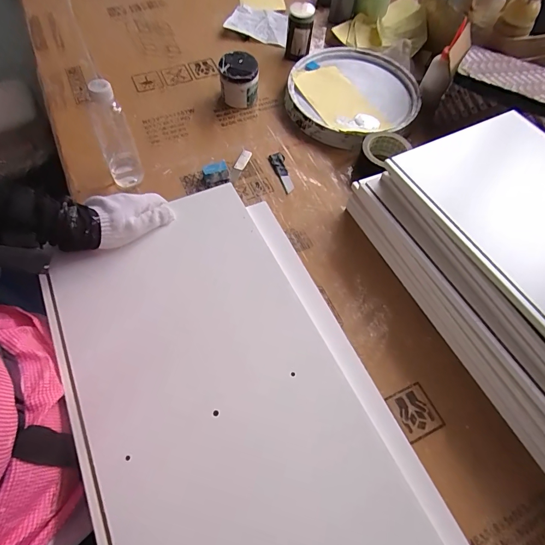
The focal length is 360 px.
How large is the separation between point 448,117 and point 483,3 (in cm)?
19.9

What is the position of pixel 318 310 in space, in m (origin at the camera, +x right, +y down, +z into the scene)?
(0.061, 0.051, 0.468)

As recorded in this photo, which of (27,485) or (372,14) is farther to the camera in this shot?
(372,14)

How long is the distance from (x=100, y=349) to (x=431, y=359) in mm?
477

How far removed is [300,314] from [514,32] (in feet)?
2.249

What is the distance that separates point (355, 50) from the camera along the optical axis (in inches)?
31.73

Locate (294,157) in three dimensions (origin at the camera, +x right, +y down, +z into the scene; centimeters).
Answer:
(4.5, -23.6, 72.8)

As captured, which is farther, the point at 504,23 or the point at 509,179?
the point at 504,23

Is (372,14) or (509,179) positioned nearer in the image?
(509,179)

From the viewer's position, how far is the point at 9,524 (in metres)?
0.310

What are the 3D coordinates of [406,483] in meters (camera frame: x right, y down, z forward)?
(0.142, 0.225, 0.380)

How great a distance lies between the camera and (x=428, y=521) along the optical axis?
1.187 ft

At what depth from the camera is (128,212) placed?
0.472 metres

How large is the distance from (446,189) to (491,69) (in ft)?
0.790

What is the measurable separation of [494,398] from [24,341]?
601 millimetres

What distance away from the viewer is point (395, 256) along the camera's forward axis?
0.595 meters

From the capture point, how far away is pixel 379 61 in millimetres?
798

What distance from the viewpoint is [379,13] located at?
0.828 metres

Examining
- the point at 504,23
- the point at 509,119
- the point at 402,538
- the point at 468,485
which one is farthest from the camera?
the point at 504,23

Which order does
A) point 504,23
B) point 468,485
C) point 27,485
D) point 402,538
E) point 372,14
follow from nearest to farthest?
point 27,485
point 402,538
point 468,485
point 504,23
point 372,14

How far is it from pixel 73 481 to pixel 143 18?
3.197ft

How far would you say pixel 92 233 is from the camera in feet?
1.451

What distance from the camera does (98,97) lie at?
50.5cm
